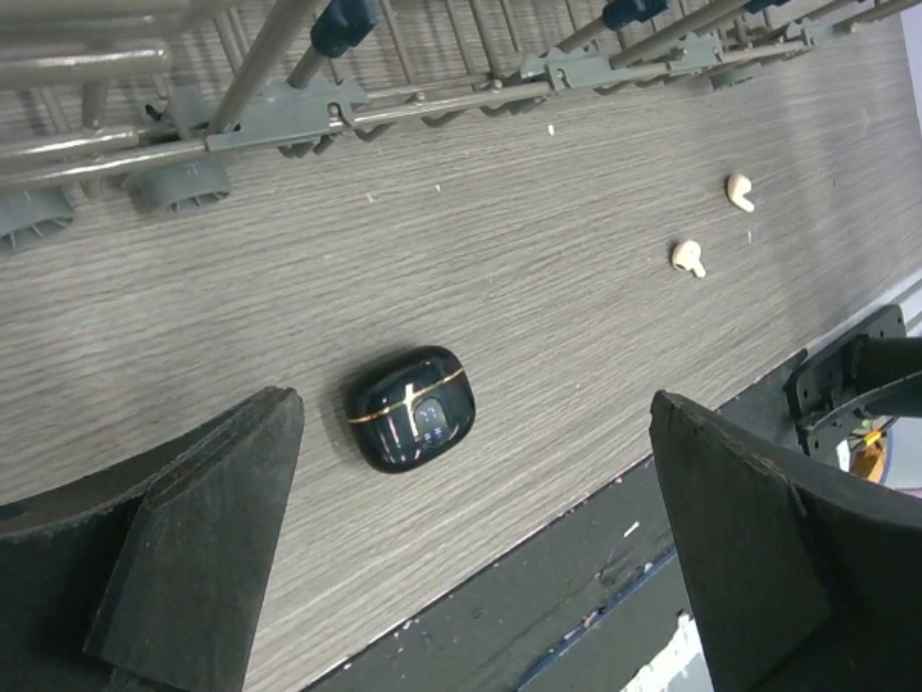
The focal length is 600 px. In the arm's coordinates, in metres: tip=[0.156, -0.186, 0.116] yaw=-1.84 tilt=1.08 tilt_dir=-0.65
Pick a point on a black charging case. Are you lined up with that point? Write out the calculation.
Black charging case: at (412, 408)
Spot straight below the gripper: (326, 393)
Error right in the image ≈ 0.027 m
Error up in the image ≈ -0.006 m
Image right, in the arm's axes = (cos(yaw), sin(yaw)) = (cos(-1.84), sin(-1.84)) = (-0.266, -0.964)
Image up, in the arm's axes = (-sin(yaw), cos(yaw)) = (0.964, -0.266)
Move = error right × image right + error up × image up = 0.027 × (-0.266, -0.964) + (-0.006) × (0.964, -0.266) = (-0.013, -0.024) m
Goal = tip + move = (0.156, -0.186) + (-0.013, -0.024) = (0.143, -0.210) m
Length of the move = √((-0.013)² + (-0.024)²) = 0.027 m
Lined up (within 0.02 m)? 0.027 ≥ 0.02, so no
